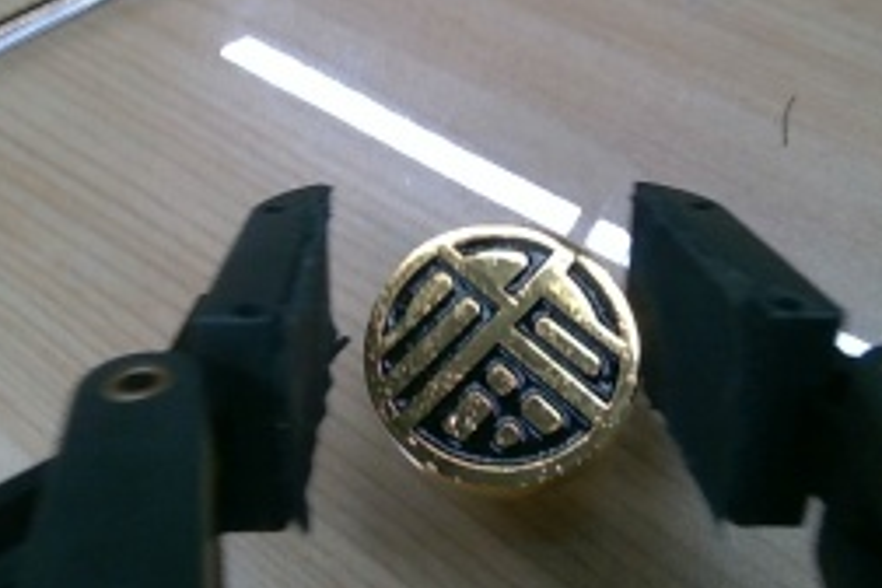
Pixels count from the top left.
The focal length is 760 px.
- breadth of the gold emblem at [502, 337]: 1.3 inches
- the gold emblem at [502, 337] depth from viewpoint: 3.6 inches
